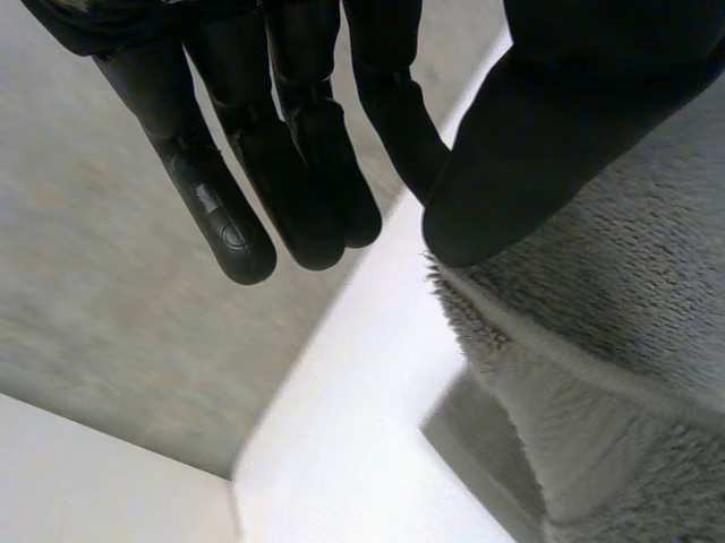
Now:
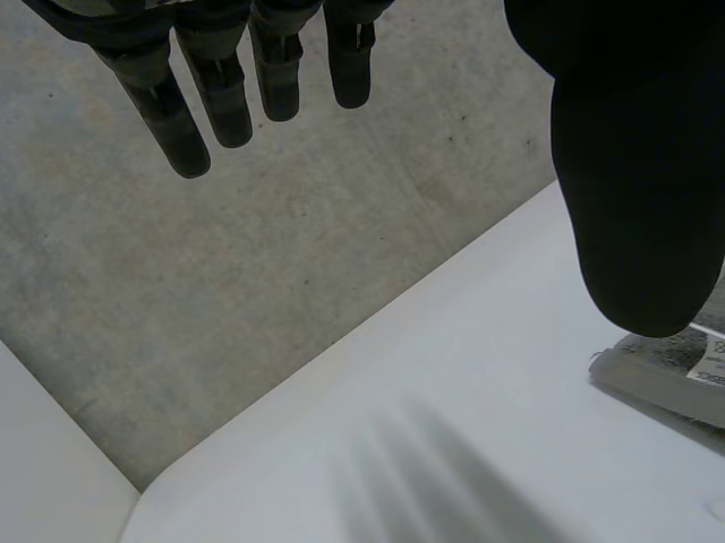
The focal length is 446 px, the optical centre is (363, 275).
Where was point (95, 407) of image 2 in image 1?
[163, 434]
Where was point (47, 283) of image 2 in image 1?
[75, 356]
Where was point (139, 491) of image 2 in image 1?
[226, 479]
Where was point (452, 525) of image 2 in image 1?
[483, 415]
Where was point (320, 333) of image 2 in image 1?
[316, 303]
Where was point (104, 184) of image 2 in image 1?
[84, 255]
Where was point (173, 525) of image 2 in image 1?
[278, 490]
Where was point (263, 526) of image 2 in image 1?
[353, 464]
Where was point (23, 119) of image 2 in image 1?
out of view
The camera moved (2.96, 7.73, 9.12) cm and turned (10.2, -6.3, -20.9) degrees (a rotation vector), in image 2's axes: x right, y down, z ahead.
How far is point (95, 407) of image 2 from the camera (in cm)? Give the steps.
Match in image 1: (163, 434)
Lens distortion: small
With the camera's turn undone = (163, 434) rotated by (-10.2, 6.3, 20.9) degrees = (150, 440)
Parallax in x = 150 - 95 = 55 px
Pixels from centre = 150 - 363 = -213 px
Depth = (focal length * move right - pixels from centre * move ahead) / parallax = (446 * 2.96 - (-213) * 9.12) / 55 = (1320.16 - (-1942.56)) / 55 = 3262.72 / 55 = 59.3 cm
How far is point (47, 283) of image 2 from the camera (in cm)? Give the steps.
Match in image 1: (75, 356)
Lens distortion: small
With the camera's turn undone = (75, 356) rotated by (-10.2, 6.3, 20.9) degrees = (110, 334)
Parallax in x = 110 - 47 = 63 px
Pixels from centre = 110 - 363 = -253 px
Depth = (focal length * move right - pixels from centre * move ahead) / parallax = (446 * 2.96 - (-253) * 9.12) / 63 = (1320.16 - (-2307.36)) / 63 = 3627.52 / 63 = 57.6 cm
